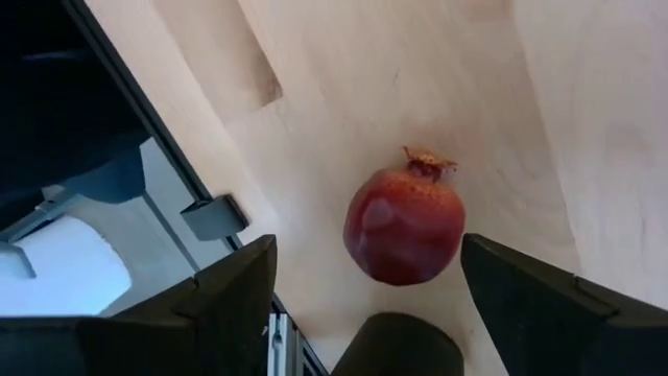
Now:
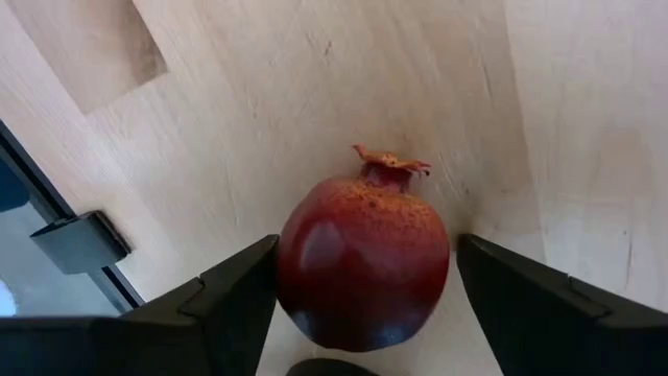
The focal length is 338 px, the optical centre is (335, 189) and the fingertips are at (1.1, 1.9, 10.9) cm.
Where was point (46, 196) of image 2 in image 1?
[191, 184]
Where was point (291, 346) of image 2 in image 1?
[367, 300]
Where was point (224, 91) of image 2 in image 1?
[322, 107]
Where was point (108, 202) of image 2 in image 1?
[235, 188]
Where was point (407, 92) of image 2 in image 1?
[452, 106]
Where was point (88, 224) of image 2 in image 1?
[220, 204]
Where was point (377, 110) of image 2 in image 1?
[430, 118]
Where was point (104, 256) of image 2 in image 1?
[229, 228]
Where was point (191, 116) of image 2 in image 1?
[297, 125]
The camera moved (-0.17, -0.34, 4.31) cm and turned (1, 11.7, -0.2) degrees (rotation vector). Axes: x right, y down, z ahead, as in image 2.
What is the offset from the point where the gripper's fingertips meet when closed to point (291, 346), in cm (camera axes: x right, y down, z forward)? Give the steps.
In image 1: (367, 300)
Lens distortion: small
Without the rotation = (367, 300) rotated by (-1, -11.7, 0.2) degrees = (297, 307)
Shift in y = 307 − 346 = -39 px
Pixels from centre = 307 − 189 = 118 px
Depth = (focal length × move down − pixels from centre × move ahead) ÷ shift = (338 × (-0.34) − 118 × 4.31) ÷ (-39) = (-114.92 − 508.58) ÷ (-39) = -623.5 ÷ (-39) = 16.0 cm
Right of the camera = (x − centre x) × depth ÷ focal length = (291 − 335) × 16.0 ÷ 338 = -2.1 cm
Down from the camera = (y − centre y) × depth ÷ focal length = (346 − 189) × 16.0 ÷ 338 = 7.4 cm
From the fingertips = (right, down, depth) − fingertips = (-2.1, 7.4, 16.0) − (1.1, 1.9, 10.9) = (-3.2, 5.5, 5.1) cm
Is that point where the fingertips would close? no
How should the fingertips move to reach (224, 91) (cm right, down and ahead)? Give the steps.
In image 1: (322, 107)
Lens distortion: small
Without the rotation = (322, 107) rotated by (-1, -11.7, 0.2) degrees = (252, 111)
Shift in x = 252 − 224 = 28 px
Pixels from centre = 252 − 335 = -83 px
Depth = (focal length × move right − pixels from centre × move ahead) ÷ shift = (338 × (-0.17) − (-83) × 4.31) ÷ 28 = (-57.46 − (-357.73)) ÷ 28 = 300.27 ÷ 28 = 10.7 cm
Right of the camera = (x − centre x) × depth ÷ focal length = (224 − 335) × 10.7 ÷ 338 = -3.5 cm
Down from the camera = (y − centre y) × depth ÷ focal length = (91 − 189) × 10.7 ÷ 338 = -3.1 cm
From the fingertips = (right, down, depth) − fingertips = (-3.5, -3.1, 10.7) − (1.1, 1.9, 10.9) = (-4.6, -5.0, -0.2) cm
Is that point where the fingertips would close? no
